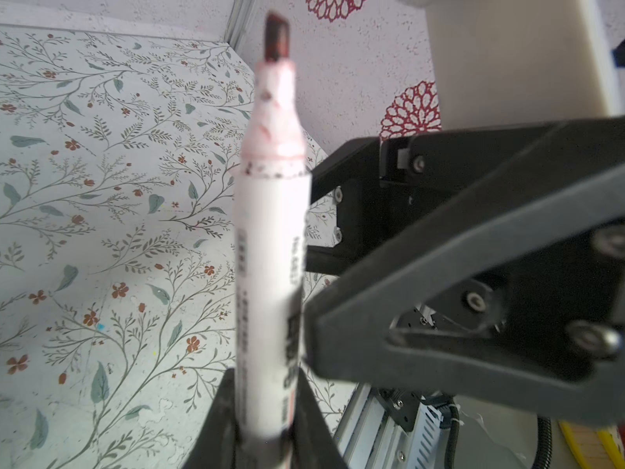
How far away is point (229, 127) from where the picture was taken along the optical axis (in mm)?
498

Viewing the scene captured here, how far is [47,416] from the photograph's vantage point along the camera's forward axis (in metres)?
0.179

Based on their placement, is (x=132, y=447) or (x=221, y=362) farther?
(x=221, y=362)

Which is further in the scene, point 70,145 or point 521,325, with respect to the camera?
point 70,145

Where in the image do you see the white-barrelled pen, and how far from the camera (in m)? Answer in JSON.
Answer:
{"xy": [270, 251], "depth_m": 0.052}

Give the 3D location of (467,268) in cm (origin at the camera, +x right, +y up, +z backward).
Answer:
(3.0, -0.6, -5.8)

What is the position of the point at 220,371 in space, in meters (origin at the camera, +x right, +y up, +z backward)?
(-0.103, -0.141, -0.278)

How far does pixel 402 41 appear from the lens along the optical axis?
56.2cm

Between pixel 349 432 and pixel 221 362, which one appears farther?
pixel 349 432

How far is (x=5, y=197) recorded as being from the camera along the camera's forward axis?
22.4 cm

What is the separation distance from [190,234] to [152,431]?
205 mm

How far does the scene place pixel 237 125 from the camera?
1.693ft

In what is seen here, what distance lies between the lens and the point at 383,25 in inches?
22.24

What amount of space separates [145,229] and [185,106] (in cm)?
27.0

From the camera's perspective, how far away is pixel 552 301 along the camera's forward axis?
0.245ft

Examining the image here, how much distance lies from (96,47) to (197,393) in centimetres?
55.0

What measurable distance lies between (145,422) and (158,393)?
0.074 ft

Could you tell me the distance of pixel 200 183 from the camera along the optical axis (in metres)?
0.388
